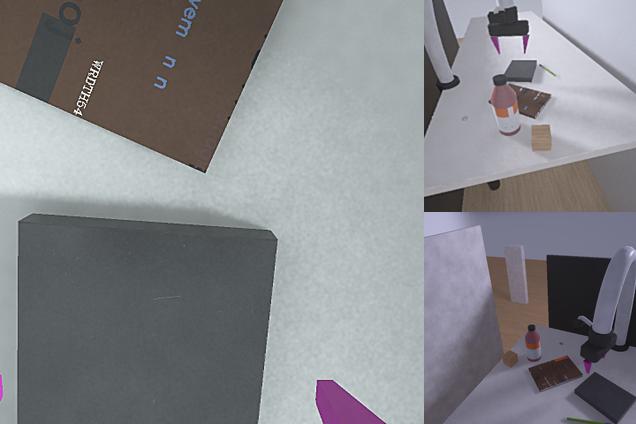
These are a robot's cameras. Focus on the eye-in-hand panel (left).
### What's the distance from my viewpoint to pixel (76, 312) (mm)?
That's 218 mm.

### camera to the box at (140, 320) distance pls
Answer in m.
Close to 0.220 m.

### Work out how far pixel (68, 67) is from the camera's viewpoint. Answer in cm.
The depth is 20.9 cm.

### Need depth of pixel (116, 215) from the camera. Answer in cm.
23.2 cm or so.

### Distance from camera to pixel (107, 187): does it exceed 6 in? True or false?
True

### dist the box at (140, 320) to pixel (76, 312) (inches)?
It comes to 1.2 in.

